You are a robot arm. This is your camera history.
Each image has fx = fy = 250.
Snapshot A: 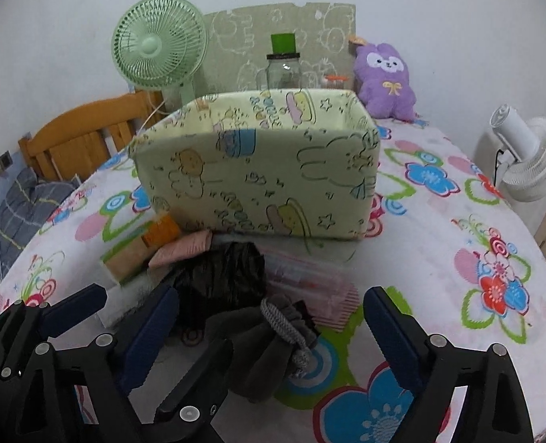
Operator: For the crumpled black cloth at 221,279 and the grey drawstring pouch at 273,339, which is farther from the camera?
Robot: The crumpled black cloth
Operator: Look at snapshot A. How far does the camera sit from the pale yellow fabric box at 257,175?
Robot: ~17.4 centimeters
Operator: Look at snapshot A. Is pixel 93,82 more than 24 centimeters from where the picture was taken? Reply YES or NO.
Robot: YES
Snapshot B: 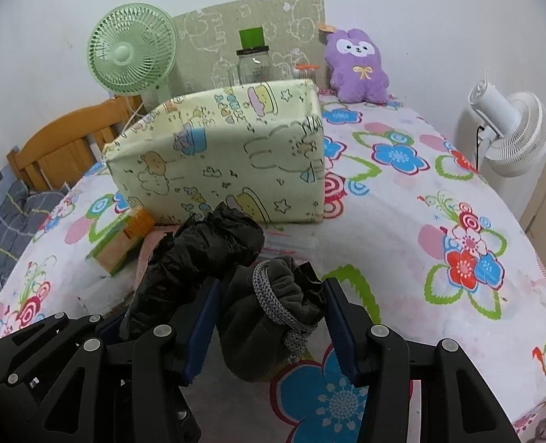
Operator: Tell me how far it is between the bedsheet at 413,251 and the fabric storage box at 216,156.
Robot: ~17.4 centimeters
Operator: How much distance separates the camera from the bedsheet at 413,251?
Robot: ~17.9 centimeters
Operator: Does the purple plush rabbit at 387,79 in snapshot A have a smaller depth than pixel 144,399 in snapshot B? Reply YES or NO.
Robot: NO
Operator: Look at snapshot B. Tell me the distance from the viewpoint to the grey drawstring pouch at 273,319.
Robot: ~9.4 centimeters
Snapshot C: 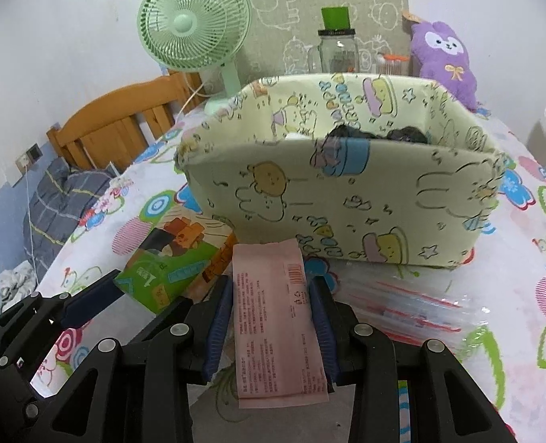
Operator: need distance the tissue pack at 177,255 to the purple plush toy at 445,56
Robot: ~54.5 centimeters
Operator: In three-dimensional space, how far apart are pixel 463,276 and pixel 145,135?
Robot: ~92.7 centimeters
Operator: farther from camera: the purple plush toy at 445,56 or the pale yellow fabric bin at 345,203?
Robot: The purple plush toy
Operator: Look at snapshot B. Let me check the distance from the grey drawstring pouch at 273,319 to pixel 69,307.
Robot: ~22.4 centimeters
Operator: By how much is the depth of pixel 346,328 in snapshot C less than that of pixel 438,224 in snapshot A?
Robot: 12.9 centimeters
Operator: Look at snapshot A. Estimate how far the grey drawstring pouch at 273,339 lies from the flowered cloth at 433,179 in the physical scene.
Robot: ~28.3 centimeters
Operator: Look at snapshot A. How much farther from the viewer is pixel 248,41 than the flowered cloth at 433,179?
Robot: ~24.2 centimeters
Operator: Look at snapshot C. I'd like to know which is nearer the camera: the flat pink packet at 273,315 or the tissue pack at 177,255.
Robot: The flat pink packet
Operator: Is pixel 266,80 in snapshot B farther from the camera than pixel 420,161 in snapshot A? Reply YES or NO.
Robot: YES
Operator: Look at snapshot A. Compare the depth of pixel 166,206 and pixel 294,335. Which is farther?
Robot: Pixel 166,206
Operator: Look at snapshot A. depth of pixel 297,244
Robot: ~20.7 centimeters
